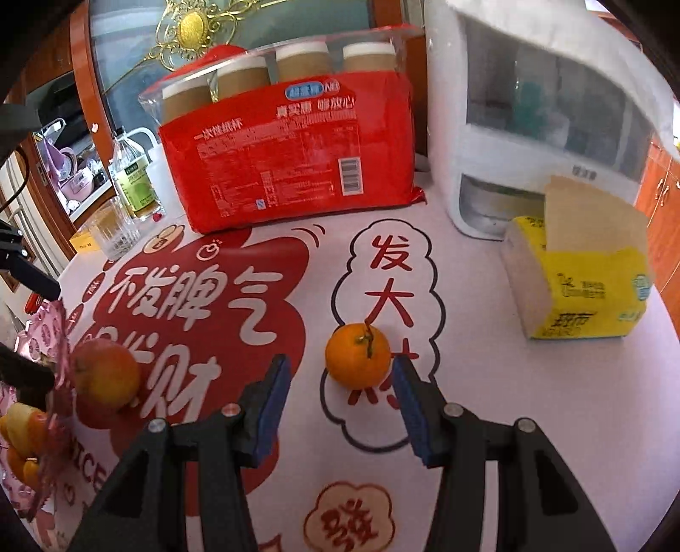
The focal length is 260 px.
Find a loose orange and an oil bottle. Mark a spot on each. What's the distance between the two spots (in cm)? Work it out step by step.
Loose orange: at (358, 356), depth: about 13.9 cm
Oil bottle: at (134, 178), depth: about 33.2 cm
Difference in the image plane: about 46.1 cm
Depth difference = 33.2 - 13.9 = 19.3 cm
Total distance = sqrt(difference in the image plane^2 + depth difference^2) = sqrt(46.1^2 + 19.3^2) = 50.0 cm
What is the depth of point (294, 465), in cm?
12.7
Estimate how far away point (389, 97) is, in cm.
19.3
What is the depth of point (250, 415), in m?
0.076
